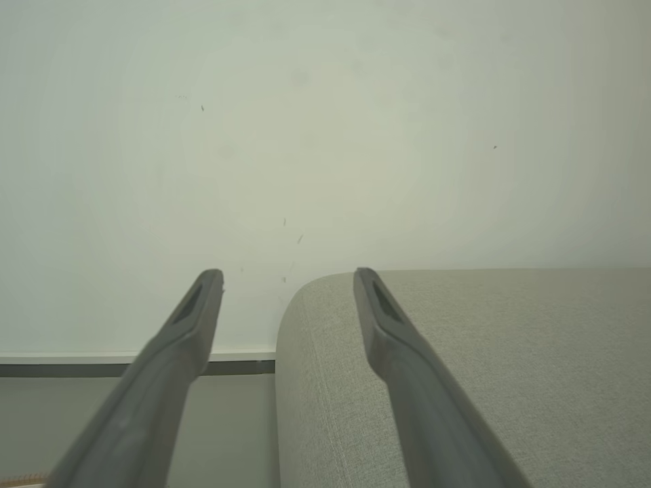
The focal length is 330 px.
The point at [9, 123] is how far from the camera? The point at [9, 123] sits about 52.2cm away.
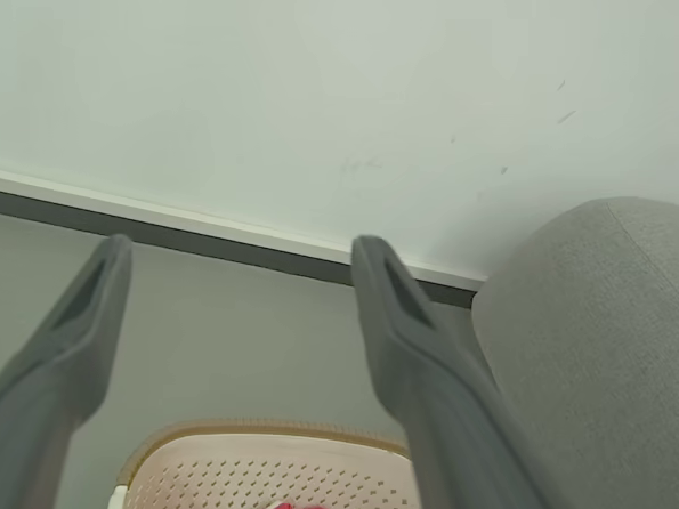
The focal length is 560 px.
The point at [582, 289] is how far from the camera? The point at [582, 289] sits about 61.2cm away.
